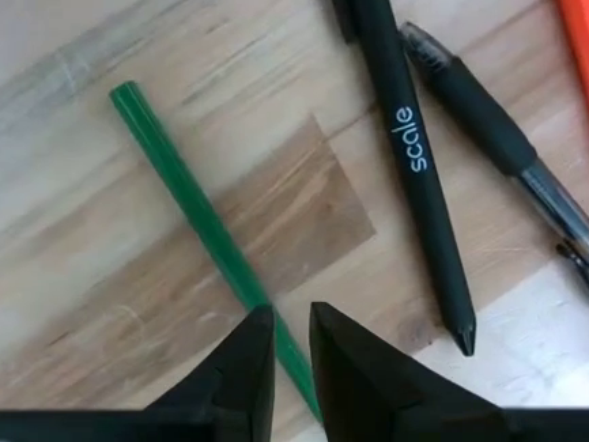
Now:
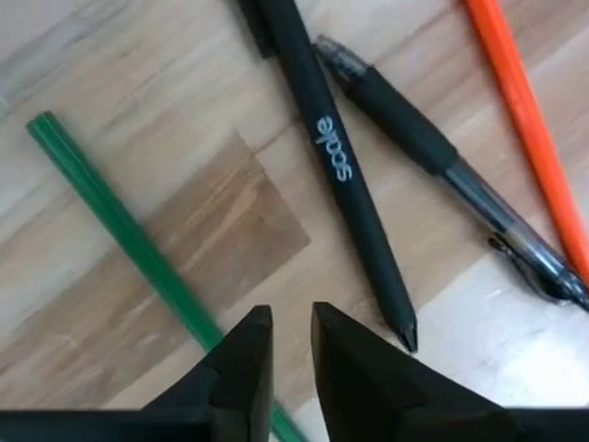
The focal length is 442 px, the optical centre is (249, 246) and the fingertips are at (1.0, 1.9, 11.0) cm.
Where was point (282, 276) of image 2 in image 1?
[344, 265]
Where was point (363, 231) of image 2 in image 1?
[431, 227]
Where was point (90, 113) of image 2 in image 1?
[172, 86]
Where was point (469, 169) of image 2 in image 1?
[546, 170]
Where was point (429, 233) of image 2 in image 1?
[496, 234]
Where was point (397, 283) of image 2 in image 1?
[460, 283]
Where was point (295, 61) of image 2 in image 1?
[377, 48]
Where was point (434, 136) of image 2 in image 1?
[513, 134]
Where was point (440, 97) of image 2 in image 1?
[522, 94]
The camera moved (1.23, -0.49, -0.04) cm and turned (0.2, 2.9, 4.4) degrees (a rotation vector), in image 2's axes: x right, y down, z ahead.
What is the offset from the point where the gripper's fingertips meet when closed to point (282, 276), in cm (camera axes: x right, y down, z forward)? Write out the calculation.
In image 1: (344, 265)
Lens distortion: small
With the camera's turn undone = (344, 265) rotated by (-0.2, -2.9, -4.4) degrees = (322, 260)
Parallax in x = 322 - 282 = 40 px
Pixels from centre = 322 - 249 = 73 px
Depth = (focal length · move right - pixels from centre · move ahead) / parallax = (442 · 1.23 - 73 · (-0.04)) / 40 = (543.66 - (-2.92)) / 40 = 546.58 / 40 = 13.7 cm
Right of the camera = (x - centre x) · depth / focal length = (282 - 249) · 13.7 / 442 = 1.0 cm
Down from the camera = (y - centre y) · depth / focal length = (276 - 246) · 13.7 / 442 = 0.9 cm
Offset = (right, down, depth) - fingertips = (1.0, 0.9, 13.7) - (1.0, 1.9, 11.0) = (0.0, -1.0, 2.7) cm
Between the fingers? no
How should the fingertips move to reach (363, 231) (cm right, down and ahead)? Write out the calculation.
In image 1: (431, 227)
Lens distortion: small
With the camera's turn undone = (431, 227) rotated by (-0.2, -2.9, -4.4) degrees = (403, 216)
Parallax in x = 403 - 363 = 40 px
Pixels from centre = 403 - 249 = 154 px
Depth = (focal length · move right - pixels from centre · move ahead) / parallax = (442 · 1.23 - 154 · (-0.04)) / 40 = (543.66 - (-6.16)) / 40 = 549.82 / 40 = 13.7 cm
Right of the camera = (x - centre x) · depth / focal length = (363 - 249) · 13.7 / 442 = 3.5 cm
Down from the camera = (y - centre y) · depth / focal length = (231 - 246) · 13.7 / 442 = -0.5 cm
Offset = (right, down, depth) - fingertips = (3.5, -0.5, 13.7) - (1.0, 1.9, 11.0) = (2.5, -2.4, 2.7) cm
Between the fingers? no
